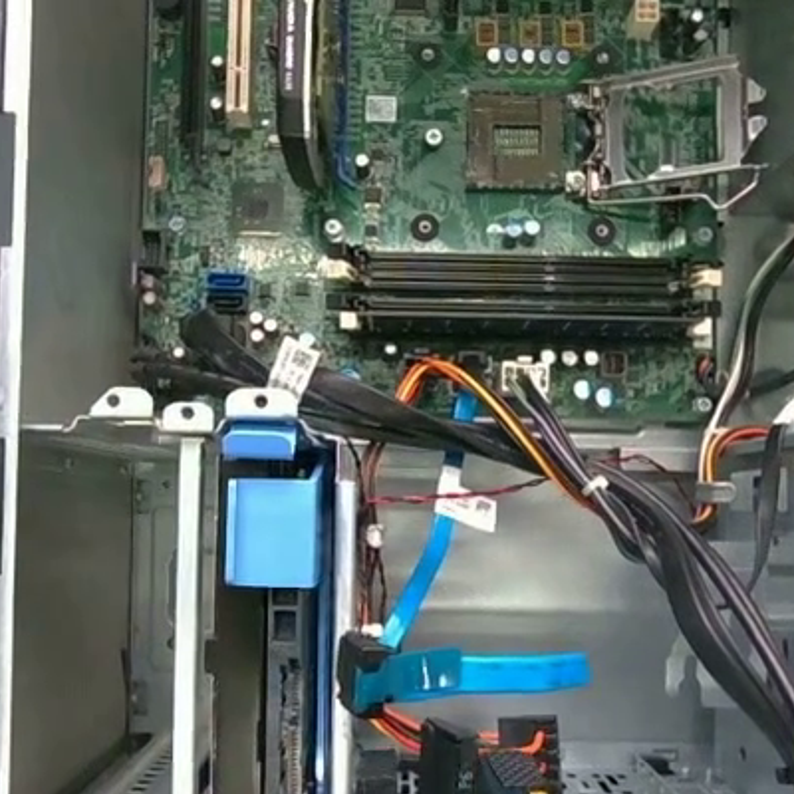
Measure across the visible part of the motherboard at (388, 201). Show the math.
Real size: about 24.7 cm
Endpoints: (145, 192), (720, 215)
Size in the image = sqrt((720 - 145)^2 + (215 - 192)^2) = 575 px
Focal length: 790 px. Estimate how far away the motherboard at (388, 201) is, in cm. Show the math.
Depth = focal length * real size / size in the image = 790 * 24.7 / 575 = 33.9 cm
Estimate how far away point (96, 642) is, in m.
0.300
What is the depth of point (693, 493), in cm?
34.1
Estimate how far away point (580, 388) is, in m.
0.327
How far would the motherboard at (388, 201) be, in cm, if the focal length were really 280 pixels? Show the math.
Depth = focal length * real size / size in the image = 280 * 24.7 / 575 = 12.0 cm
